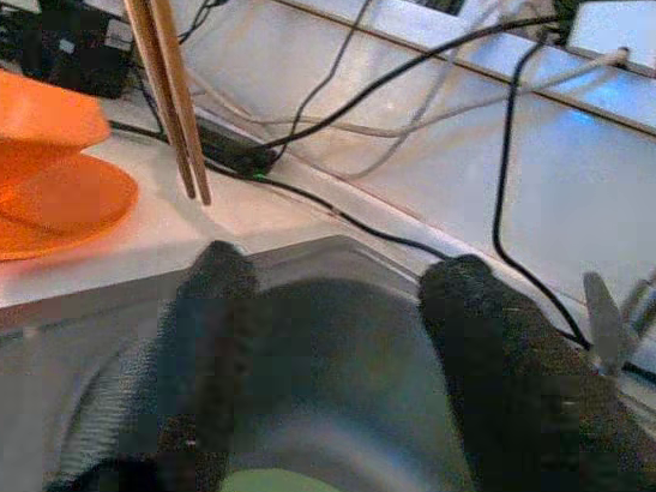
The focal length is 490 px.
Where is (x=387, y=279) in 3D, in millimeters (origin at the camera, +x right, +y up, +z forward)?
(55, -31, 451)

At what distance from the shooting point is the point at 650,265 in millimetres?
439

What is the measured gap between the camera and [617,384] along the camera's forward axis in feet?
1.394

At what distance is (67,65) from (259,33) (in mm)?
254

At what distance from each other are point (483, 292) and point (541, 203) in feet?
1.400

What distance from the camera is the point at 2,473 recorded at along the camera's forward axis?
0.148m

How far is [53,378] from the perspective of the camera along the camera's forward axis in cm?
19.1

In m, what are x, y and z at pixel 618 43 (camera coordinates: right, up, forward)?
(0.235, 0.164, 0.392)

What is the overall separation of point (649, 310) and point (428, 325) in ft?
1.245

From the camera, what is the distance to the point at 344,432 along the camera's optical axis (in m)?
0.462

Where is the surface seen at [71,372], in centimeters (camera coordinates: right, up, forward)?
(-10.9, -5.4, 19.9)

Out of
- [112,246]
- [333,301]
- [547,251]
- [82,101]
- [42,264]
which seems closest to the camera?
[42,264]

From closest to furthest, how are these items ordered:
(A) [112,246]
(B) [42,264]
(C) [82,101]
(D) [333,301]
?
(B) [42,264]
(A) [112,246]
(C) [82,101]
(D) [333,301]

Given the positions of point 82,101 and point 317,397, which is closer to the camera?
point 82,101

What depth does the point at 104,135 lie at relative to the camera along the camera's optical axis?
313 mm

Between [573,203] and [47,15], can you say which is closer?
[573,203]

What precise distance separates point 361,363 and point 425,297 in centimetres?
35.8

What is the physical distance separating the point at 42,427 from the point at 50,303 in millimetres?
77

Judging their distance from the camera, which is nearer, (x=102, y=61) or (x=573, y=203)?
(x=573, y=203)

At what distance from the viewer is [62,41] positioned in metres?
0.603

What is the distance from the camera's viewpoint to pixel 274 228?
45.2cm

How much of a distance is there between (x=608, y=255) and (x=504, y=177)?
13.6 centimetres

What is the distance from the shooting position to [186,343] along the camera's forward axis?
0.069 m
